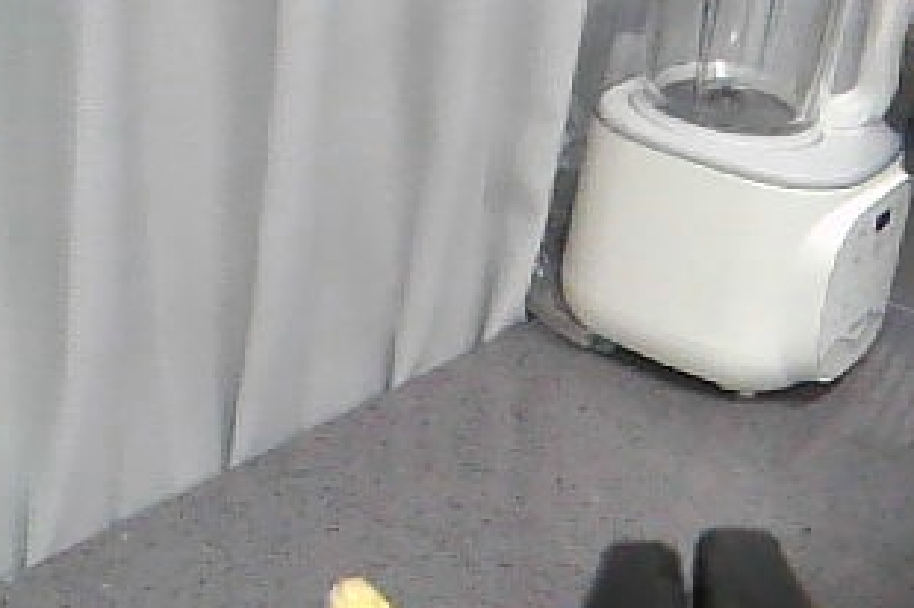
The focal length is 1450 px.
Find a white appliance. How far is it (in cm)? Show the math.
Pixel: (738, 205)
Edge pixels: (609, 72), (888, 124)
Size in pixels = √((888 - 609)² + (124 - 72)²) = 284 px
Physical size ≈ 19.8 cm
Distance = focal length · physical size / size in pixels = 1450 · 19.8 / 284 = 101.1 cm
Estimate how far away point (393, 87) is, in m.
0.832
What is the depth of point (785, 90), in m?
0.989
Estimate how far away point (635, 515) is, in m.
0.848
